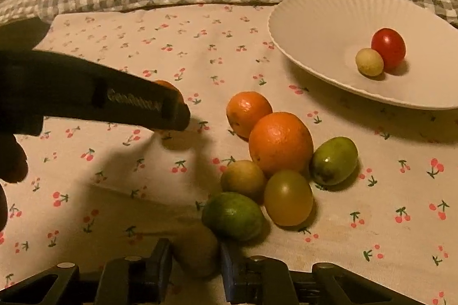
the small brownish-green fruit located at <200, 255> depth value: 126 mm
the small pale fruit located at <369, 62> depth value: 226 mm
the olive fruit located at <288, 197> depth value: 164 mm
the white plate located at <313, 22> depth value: 271 mm
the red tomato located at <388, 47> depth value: 222 mm
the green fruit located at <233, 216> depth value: 159 mm
